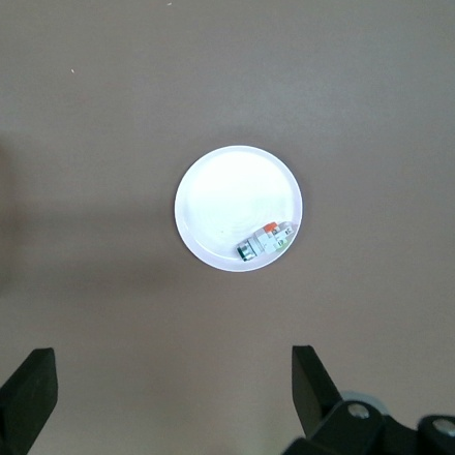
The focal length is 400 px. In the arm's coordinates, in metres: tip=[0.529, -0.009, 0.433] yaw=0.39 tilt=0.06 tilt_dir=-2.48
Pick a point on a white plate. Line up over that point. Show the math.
White plate: at (219, 201)
Going straight down, the gripper lands at: (207, 210)
Error right in the image ≈ 0.017 m
Error up in the image ≈ 0.013 m
Image right, in the arm's axes = (cos(yaw), sin(yaw)) = (cos(0.39), sin(0.39)) = (0.925, 0.380)
Image up, in the arm's axes = (-sin(yaw), cos(yaw)) = (-0.380, 0.925)
Move = error right · image right + error up · image up = 0.017 · (0.925, 0.380) + 0.013 · (-0.380, 0.925) = (0.011, 0.018) m
Target = tip + move = (0.529, -0.009) + (0.011, 0.018) = (0.540, 0.009) m
Length of the move = √(0.011² + 0.018²) = 0.021 m
Lined up already (within 0.02 m)? 0.021 ≥ 0.02, so no
